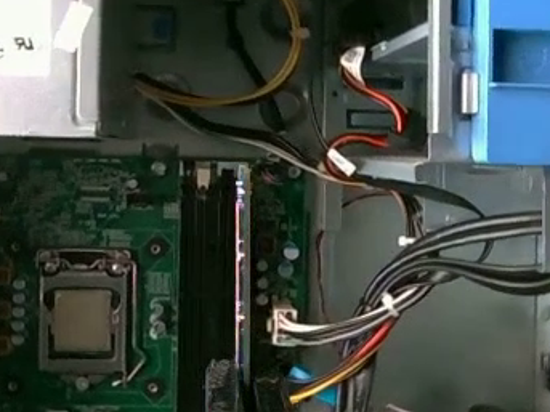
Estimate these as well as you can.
how wide the CPU socket is? Measure in cm. Just the number.

4.7

Compute the depth of the CPU socket in camera coordinates. Measure in cm. Just the number.

33.7

